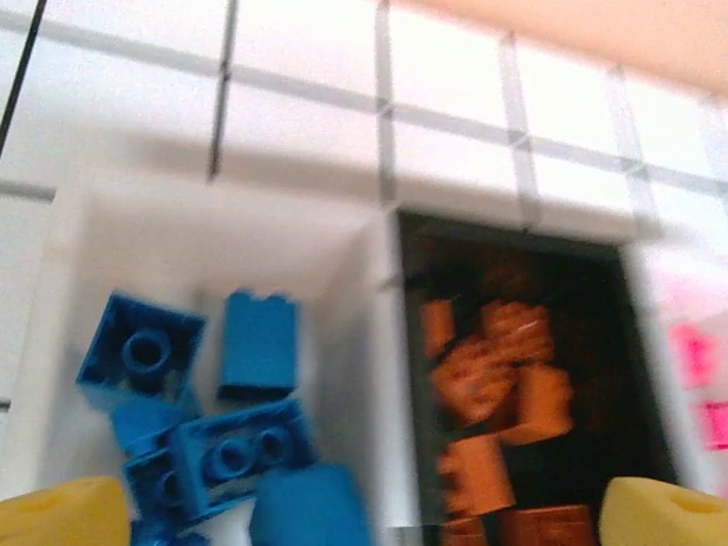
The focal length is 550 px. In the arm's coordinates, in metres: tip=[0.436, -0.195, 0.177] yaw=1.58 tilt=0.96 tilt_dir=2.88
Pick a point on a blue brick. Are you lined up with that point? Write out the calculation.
Blue brick: at (309, 530)
Spot straight below the gripper: (246, 535)
Error right in the picture ≈ 0.017 m
Error up in the picture ≈ 0.002 m
Picture right, in the arm's axes = (cos(yaw), sin(yaw)) = (cos(1.58), sin(1.58)) = (-0.009, 1.000)
Picture up, in the arm's axes = (-sin(yaw), cos(yaw)) = (-1.000, -0.009)
Move = error right × picture right + error up × picture up = 0.017 × (-0.009, 1.000) + 0.002 × (-1.000, -0.009) = (-0.002, 0.017) m
New position = tip + move = (0.436, -0.195) + (-0.002, 0.017) = (0.434, -0.178) m
Distance to move = √((-0.002)² + 0.017²) = 0.017 m
Lined up (within 0.02 m)? 0.017 < 0.02, so yes
